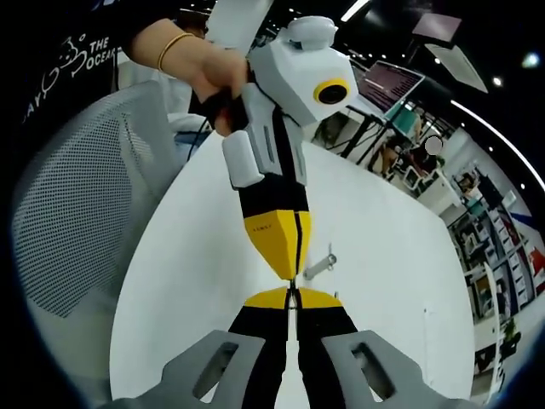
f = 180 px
### how far away is the point at (x=385, y=169) from the camera in this shot
Round it. Reply in plain English.
The camera is 1.9 meters from the point at (x=385, y=169).

### From the camera's point of view, which is nearer: the point at (x=338, y=136) or the point at (x=192, y=72)? Reply in plain English.
The point at (x=192, y=72) is the nearer one.

### Find the distance between the point at (x=378, y=155) and the camera. Round it. Reply in plain English.
The depth is 2.0 meters.

### Measure the straight-line distance from the point at (x=338, y=136) to the point at (x=370, y=100). Round it. Reply in plain English.
Roughly 1.7 meters.

### At what distance from the camera does the point at (x=370, y=100) appear? Round it. Reply in plain English.
0.5 meters.

